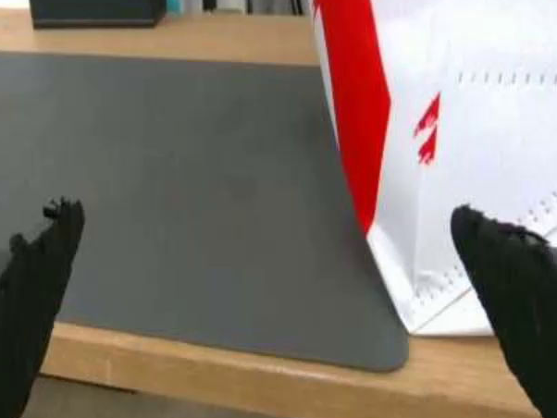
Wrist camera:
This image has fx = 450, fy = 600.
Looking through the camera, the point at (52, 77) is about 20.5 in away.
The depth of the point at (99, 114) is 17.3 in.
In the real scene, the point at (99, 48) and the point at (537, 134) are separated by 22.2 in, point to point.
